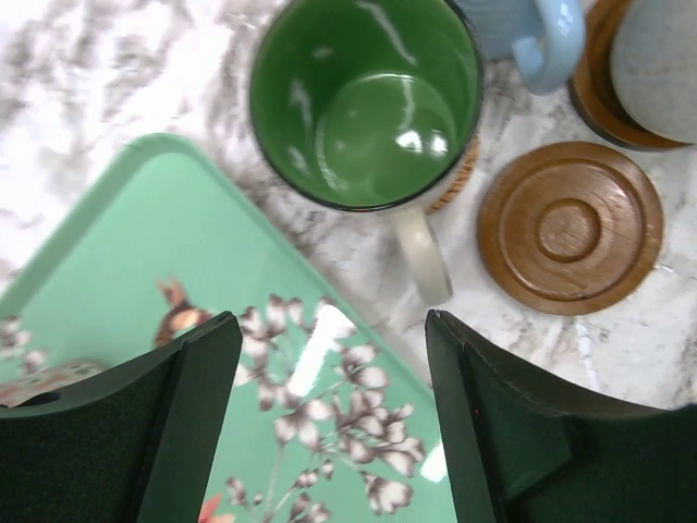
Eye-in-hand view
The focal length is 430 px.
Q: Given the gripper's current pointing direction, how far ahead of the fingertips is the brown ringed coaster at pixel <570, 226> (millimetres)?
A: 110 millimetres
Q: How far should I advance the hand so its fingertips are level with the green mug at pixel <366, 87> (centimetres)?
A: 15.5 centimetres
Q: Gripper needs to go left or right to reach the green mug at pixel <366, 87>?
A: right
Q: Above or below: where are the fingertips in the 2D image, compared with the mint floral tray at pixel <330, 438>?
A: above
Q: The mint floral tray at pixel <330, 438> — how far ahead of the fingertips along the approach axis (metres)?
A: 0.020 metres
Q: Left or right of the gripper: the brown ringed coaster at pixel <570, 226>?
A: right
